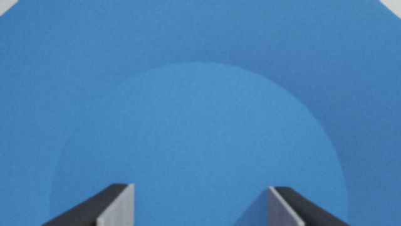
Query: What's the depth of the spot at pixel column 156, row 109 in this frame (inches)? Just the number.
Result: 4.9
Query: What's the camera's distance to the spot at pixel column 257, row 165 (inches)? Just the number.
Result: 4.9
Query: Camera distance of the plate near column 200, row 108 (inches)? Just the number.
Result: 4.9
